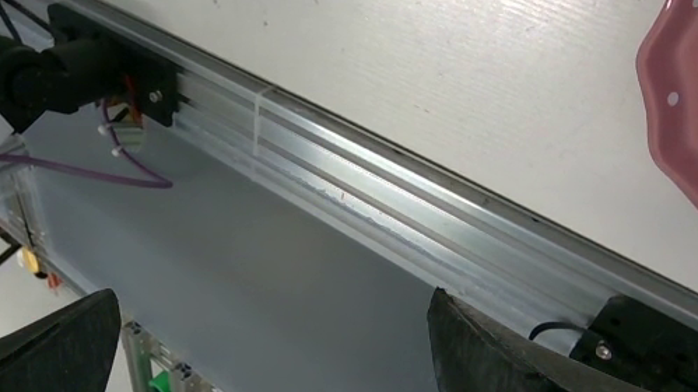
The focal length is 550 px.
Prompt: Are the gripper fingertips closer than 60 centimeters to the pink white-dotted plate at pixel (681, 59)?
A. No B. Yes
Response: B

